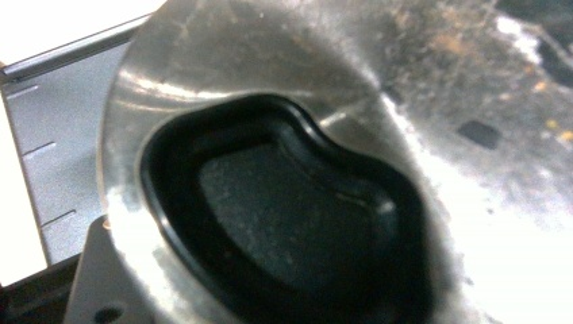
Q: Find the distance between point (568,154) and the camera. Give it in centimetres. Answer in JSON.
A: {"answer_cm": 17.1}
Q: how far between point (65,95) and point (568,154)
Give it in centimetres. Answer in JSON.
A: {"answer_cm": 31.0}
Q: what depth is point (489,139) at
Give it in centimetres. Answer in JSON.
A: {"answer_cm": 17.3}
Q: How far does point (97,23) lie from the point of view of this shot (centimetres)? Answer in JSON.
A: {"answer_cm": 21.1}
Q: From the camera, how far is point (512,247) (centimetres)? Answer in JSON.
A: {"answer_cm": 13.6}
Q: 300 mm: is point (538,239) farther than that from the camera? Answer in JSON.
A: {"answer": false}
